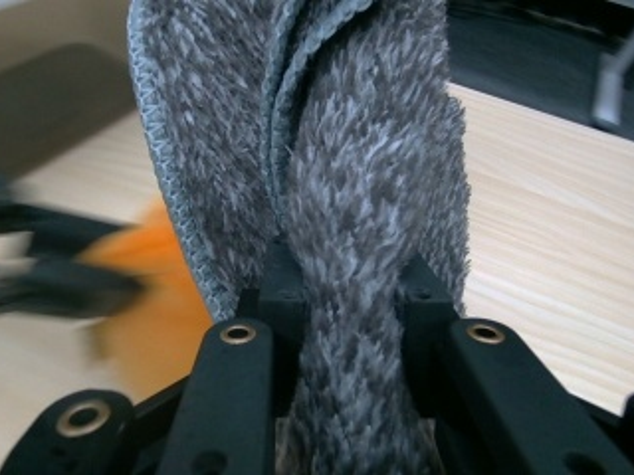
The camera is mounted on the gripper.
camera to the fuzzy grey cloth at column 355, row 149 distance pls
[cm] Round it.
8 centimetres
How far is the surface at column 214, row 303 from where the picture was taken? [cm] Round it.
9 centimetres
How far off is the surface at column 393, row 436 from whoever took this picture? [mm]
64 millimetres
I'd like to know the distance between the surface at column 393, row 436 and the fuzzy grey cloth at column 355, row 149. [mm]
47 millimetres
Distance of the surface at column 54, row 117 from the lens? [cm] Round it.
34 centimetres
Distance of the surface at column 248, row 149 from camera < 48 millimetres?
no
